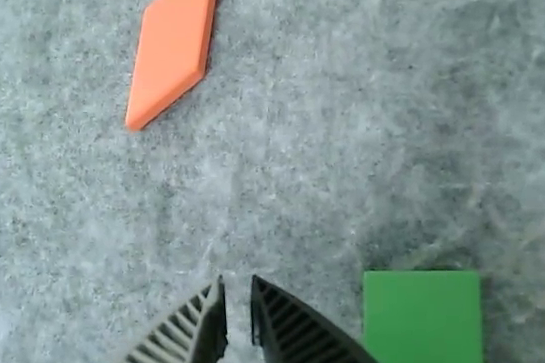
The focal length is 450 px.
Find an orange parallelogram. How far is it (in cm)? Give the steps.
Position in the image: (170, 50)
Edges: (136, 54), (207, 66)
Size in the image = sqrt((207 - 136)**2 + (66 - 54)**2) = 72 px
True size ~ 2.7 cm
Depth = focal length * true size / size in the image = 450 * 2.7 / 72 = 16.9 cm
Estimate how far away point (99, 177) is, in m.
0.178
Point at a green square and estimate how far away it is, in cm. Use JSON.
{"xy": [424, 326], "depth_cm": 13.8}
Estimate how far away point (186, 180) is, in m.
0.171
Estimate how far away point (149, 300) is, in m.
0.169
